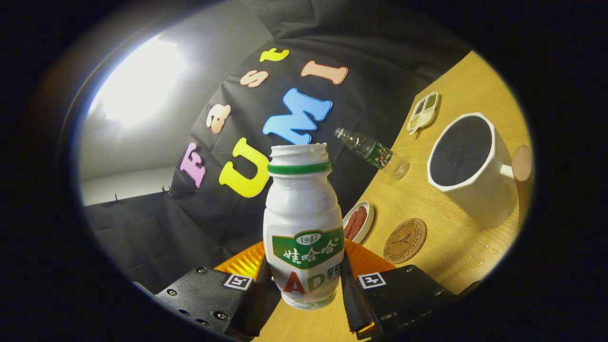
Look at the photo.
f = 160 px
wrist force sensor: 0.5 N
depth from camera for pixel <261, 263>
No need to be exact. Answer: roughly 9 cm
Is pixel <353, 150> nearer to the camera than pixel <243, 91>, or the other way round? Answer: pixel <353, 150>
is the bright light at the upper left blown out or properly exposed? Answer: Blown out
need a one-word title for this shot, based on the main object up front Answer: Bottle
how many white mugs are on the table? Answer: Just one
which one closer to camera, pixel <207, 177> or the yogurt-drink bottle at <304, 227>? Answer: the yogurt-drink bottle at <304, 227>
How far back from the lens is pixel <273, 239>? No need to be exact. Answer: roughly 9 cm
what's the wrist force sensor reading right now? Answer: The wrist force sensor reads 0.5 N.
